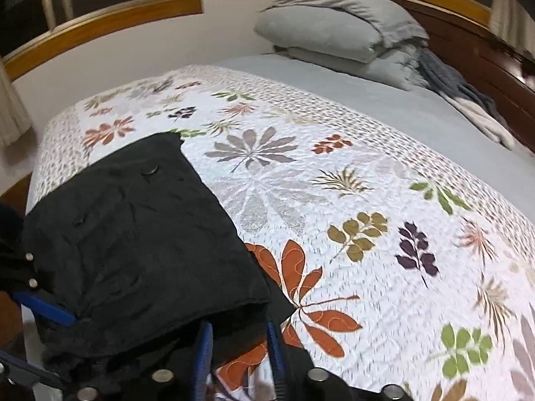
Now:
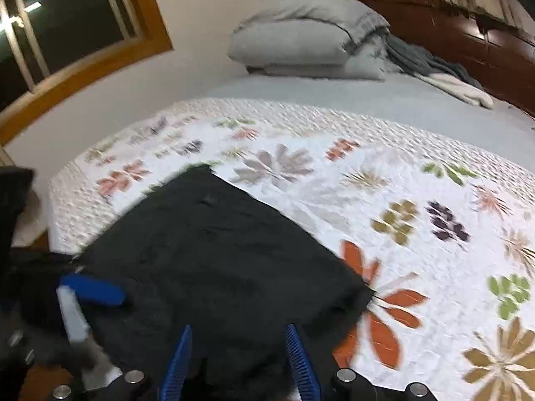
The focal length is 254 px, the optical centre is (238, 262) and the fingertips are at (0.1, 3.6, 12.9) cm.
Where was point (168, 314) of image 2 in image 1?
[81, 280]
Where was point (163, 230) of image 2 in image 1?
[103, 196]
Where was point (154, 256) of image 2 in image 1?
[88, 221]
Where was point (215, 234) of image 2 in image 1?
[137, 211]
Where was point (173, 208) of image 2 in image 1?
[122, 174]
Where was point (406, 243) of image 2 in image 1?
[360, 261]
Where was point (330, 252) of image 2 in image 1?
[260, 253]
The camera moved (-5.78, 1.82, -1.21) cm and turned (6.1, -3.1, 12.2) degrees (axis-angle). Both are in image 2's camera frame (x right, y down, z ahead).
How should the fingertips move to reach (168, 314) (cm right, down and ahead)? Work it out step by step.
In image 1: (81, 280)
Lens distortion: too large to triangulate
Depth by eye: about 19.9 cm
Right of the camera: about -5.7 cm
Down from the camera: about 4.3 cm
Offset = (right, down, depth) - fingertips = (-5.7, 4.3, 19.9) - (0.1, 3.6, 12.9) = (-5.8, 0.7, 7.0) cm
Is that point where the fingertips would close? no
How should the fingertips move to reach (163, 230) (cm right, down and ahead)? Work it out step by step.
In image 1: (103, 196)
Lens distortion: too large to triangulate
Depth by eye: about 25.8 cm
Right of the camera: about -8.0 cm
Down from the camera: about -3.4 cm
Offset = (right, down, depth) - fingertips = (-8.0, -3.4, 25.8) - (0.1, 3.6, 12.9) = (-8.1, -7.0, 12.9) cm
Is that point where the fingertips would close? no
